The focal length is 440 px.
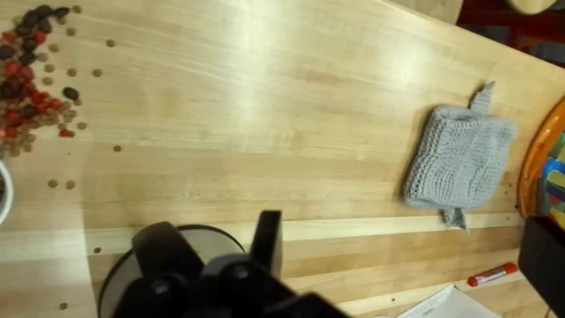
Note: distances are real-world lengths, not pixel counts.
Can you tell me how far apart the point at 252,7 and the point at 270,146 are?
13.6cm

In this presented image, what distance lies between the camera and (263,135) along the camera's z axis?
17.83 inches

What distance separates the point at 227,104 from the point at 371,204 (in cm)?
24.8

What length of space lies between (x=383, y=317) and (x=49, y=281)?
1.527ft

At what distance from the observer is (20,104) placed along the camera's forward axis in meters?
0.345

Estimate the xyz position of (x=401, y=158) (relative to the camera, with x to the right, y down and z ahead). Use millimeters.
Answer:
(157, -1, 567)

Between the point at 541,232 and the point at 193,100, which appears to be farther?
the point at 193,100

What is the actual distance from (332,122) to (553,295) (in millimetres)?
372

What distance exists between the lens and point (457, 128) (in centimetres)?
56.5

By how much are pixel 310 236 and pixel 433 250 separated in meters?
0.258

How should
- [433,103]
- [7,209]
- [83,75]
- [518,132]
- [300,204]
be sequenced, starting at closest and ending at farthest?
1. [7,209]
2. [83,75]
3. [300,204]
4. [433,103]
5. [518,132]

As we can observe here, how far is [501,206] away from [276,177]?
0.478 m

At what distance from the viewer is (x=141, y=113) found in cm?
38.9

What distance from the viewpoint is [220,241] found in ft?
1.443

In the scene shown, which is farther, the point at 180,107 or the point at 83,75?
the point at 180,107

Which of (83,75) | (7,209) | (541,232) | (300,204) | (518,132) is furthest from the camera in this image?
(518,132)

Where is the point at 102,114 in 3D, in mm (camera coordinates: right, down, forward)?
(-146, -36, 375)

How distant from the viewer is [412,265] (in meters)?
0.661

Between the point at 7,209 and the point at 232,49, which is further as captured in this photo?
the point at 232,49

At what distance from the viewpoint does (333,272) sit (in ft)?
1.884

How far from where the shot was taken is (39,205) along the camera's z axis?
0.376 m

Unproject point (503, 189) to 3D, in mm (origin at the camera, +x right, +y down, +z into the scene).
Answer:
(383, 52, 726)

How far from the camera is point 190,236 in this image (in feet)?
1.406
